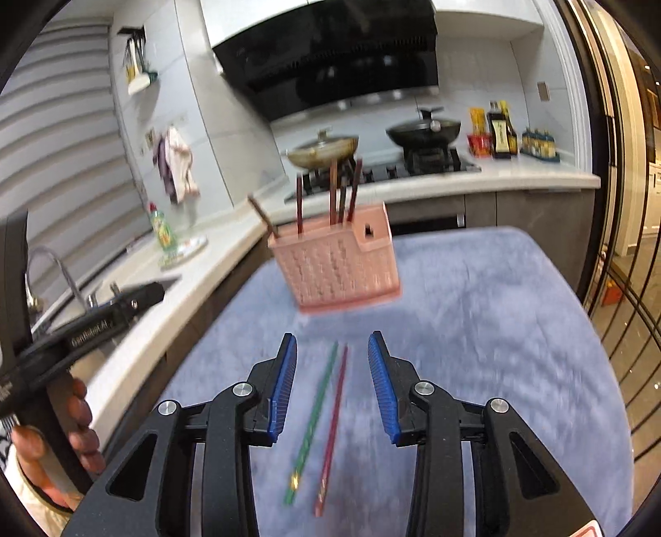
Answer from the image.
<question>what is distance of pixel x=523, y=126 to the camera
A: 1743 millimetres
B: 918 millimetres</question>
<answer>B: 918 millimetres</answer>
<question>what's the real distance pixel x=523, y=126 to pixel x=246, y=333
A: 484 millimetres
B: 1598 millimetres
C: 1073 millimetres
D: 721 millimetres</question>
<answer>B: 1598 millimetres</answer>
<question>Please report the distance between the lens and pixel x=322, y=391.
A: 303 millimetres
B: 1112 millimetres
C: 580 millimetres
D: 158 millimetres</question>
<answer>A: 303 millimetres</answer>
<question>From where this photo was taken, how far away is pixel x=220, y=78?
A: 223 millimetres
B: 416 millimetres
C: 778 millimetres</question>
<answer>C: 778 millimetres</answer>
